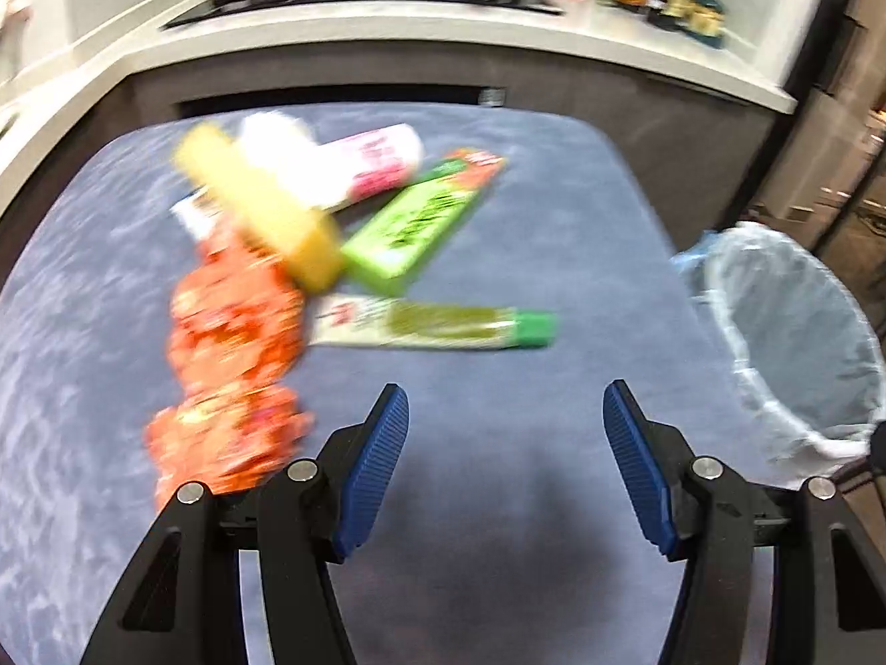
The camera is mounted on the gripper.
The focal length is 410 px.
the green tube distance from lens - 23 centimeters
depth to the pale plastic bag - 39 centimeters
Euclidean distance the green tube @ (x=355, y=321) to the yellow sponge @ (x=307, y=240) - 6 centimeters
distance from camera to the yellow sponge - 19 centimeters
